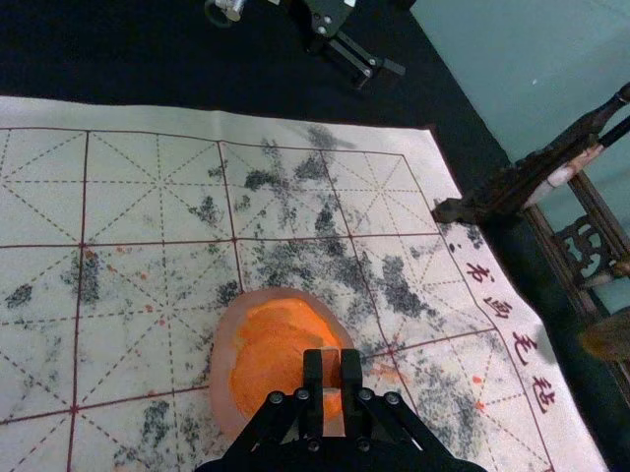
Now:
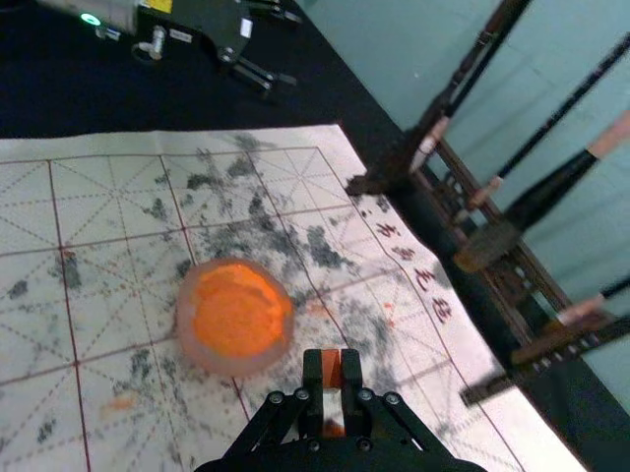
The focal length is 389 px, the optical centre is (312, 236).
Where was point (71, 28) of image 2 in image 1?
out of view
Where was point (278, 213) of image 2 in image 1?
[350, 234]
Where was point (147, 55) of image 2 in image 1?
[221, 14]
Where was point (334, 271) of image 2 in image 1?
[411, 321]
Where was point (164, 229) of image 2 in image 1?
[211, 237]
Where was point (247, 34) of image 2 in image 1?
[352, 3]
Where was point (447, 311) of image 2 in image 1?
[550, 396]
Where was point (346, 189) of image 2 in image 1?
[432, 212]
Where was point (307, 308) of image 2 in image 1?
[375, 368]
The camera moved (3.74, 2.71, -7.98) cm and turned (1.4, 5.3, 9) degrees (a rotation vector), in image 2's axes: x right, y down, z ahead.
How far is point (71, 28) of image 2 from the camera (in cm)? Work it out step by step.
In image 1: out of view, so can't triangulate
Estimated depth ≈ 48.6 cm
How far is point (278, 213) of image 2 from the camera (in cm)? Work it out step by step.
In image 1: (350, 234)
Lens distortion: small
Without the rotation = (350, 234) rotated by (-1.4, -5.3, -9) degrees = (314, 240)
Shift in x = 314 - 278 = 36 px
Pixels from centre = 314 - 312 = 2 px
Depth = (focal length · move right - pixels from centre · move ahead) / shift = (389 · 3.74 - 2 · (-7.98)) / 36 = (1454.86 - (-15.96)) / 36 = 1470.82 / 36 = 40.9 cm
